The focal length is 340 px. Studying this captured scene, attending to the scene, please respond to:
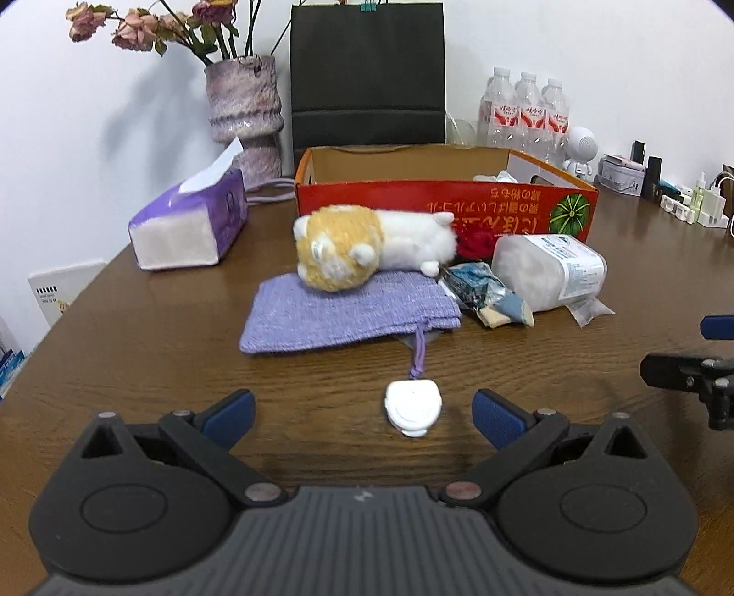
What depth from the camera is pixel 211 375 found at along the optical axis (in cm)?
19.8

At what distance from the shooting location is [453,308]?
0.216m

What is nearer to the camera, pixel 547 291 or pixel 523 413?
pixel 523 413

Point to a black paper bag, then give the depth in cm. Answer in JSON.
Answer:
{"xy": [367, 78], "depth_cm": 45.8}

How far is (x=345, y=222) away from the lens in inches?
8.36

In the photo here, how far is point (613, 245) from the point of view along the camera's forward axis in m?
0.346

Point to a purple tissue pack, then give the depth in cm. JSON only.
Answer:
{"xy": [192, 223], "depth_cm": 28.8}

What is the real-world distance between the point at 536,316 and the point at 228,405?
0.217 metres

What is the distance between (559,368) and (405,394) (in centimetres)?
10.6

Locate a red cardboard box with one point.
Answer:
[459, 206]

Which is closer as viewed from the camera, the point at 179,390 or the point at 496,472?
the point at 496,472

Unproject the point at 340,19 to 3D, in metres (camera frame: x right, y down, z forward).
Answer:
(-0.038, -0.460, 0.402)

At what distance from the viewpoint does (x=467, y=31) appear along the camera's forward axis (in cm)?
48.1

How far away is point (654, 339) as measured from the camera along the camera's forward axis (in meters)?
0.203

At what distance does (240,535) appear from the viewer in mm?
45

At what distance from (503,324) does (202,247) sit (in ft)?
0.900

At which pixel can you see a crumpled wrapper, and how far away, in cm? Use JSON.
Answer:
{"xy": [486, 292], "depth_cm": 22.3}

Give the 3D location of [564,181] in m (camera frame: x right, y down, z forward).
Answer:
(0.253, -0.160, 0.361)

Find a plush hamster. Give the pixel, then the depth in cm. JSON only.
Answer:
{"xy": [367, 245], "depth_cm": 20.2}

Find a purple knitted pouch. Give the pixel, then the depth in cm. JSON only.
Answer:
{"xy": [339, 317], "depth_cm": 22.0}

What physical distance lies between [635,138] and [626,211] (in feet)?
1.118

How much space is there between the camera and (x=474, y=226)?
12.39 inches

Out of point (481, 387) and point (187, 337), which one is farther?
point (187, 337)
